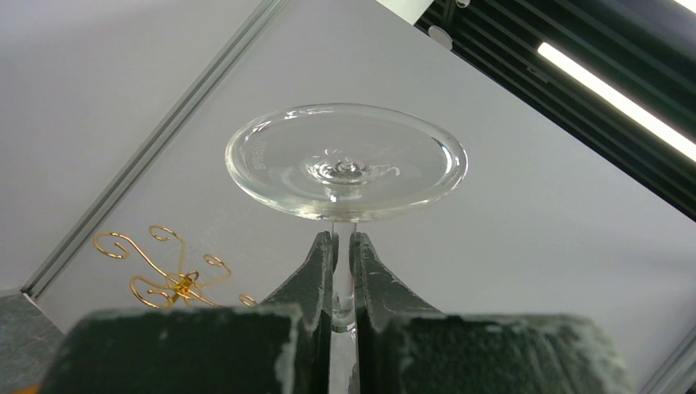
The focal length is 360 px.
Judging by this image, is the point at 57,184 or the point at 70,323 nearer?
the point at 57,184

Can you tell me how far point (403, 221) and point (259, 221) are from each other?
0.949 feet

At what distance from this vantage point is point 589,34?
191.7 cm

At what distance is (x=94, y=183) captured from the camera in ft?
2.331

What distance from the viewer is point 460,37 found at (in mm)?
2505

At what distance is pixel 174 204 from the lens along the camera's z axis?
74.7 centimetres

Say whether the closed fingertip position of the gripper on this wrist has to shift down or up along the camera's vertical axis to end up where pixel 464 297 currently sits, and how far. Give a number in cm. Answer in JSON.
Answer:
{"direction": "down", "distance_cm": 16.8}

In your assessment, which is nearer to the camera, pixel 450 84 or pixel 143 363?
pixel 143 363

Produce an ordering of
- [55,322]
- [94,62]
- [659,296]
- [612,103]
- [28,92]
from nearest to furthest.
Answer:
[28,92] → [94,62] → [659,296] → [55,322] → [612,103]

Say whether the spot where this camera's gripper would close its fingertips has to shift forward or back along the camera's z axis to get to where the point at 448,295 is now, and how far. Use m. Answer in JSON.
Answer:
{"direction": "forward", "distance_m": 0.518}

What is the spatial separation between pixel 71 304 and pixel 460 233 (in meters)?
0.826

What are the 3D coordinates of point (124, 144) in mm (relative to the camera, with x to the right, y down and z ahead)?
(-462, -109, 709)

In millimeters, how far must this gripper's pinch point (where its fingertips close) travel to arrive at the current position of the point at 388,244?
549

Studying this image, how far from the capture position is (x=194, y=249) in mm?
732

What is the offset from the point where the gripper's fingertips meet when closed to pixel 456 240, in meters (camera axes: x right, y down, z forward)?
(0.198, 0.063, 0.526)

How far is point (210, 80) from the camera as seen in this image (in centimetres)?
75.2

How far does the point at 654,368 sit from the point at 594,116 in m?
2.231

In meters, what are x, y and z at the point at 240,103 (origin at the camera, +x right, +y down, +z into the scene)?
(-0.242, -0.201, 0.754)

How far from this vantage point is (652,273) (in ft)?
2.063

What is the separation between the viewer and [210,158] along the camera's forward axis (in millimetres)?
748

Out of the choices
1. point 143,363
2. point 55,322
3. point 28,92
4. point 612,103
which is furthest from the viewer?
point 612,103

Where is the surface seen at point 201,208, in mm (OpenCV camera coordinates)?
(-318, 21, 740)

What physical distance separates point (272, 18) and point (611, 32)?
6.210ft

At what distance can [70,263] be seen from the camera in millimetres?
760

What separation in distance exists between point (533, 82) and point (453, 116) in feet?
7.229

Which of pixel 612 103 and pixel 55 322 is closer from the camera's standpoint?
pixel 55 322

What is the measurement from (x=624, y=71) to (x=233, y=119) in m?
2.206
